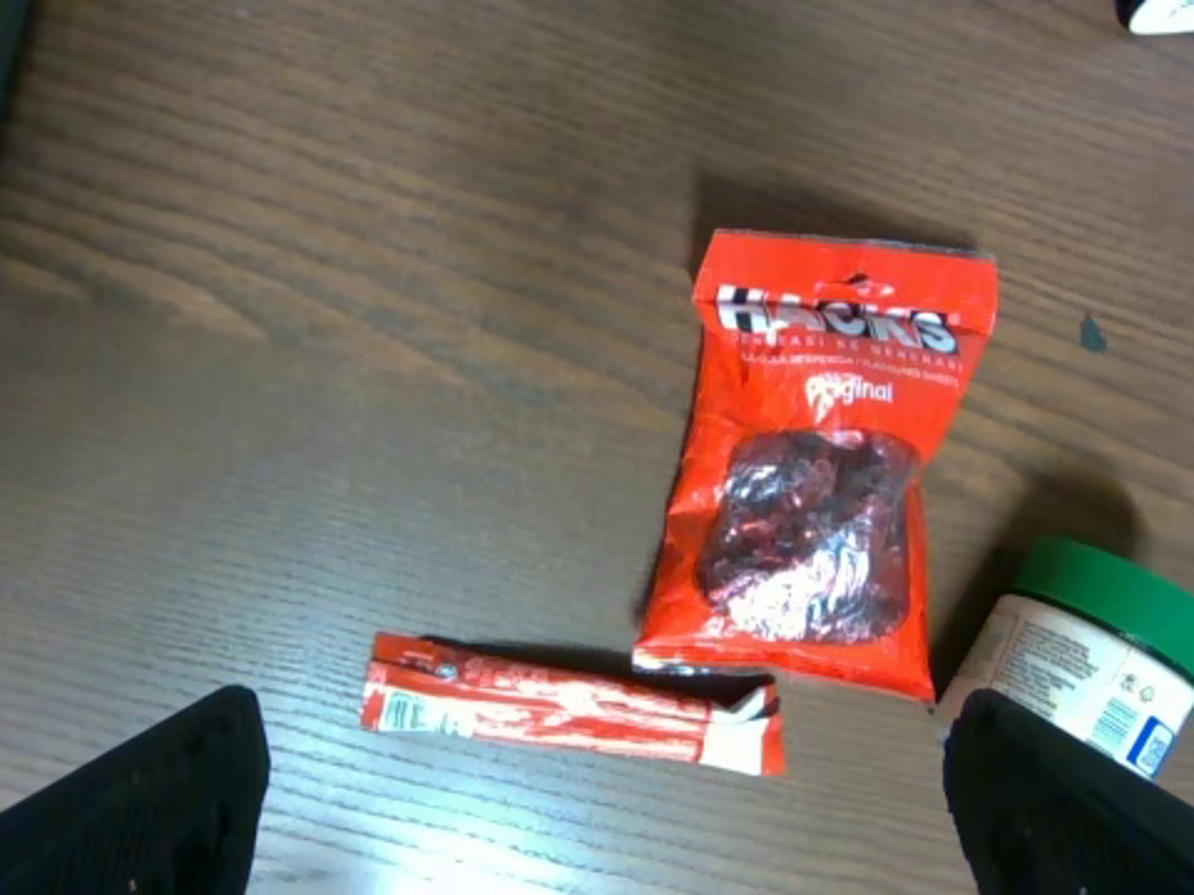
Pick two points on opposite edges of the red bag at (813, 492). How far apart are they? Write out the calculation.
Actual size ≈ 15.0 cm
Endpoints: (784, 667), (855, 243)
Size in the image = √((855 − 784)² + (667 − 243)²) = 430 px
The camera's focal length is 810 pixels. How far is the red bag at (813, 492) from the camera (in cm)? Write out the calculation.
Depth = focal length × actual size ÷ size in the image = 810 × 15.0 ÷ 430 = 28.3 cm
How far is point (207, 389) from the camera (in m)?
0.280
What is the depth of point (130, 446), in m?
0.277
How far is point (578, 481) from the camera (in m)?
0.298
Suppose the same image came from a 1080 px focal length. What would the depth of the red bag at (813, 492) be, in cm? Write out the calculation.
Depth = focal length × actual size ÷ size in the image = 1080 × 15.0 ÷ 430 = 37.7 cm
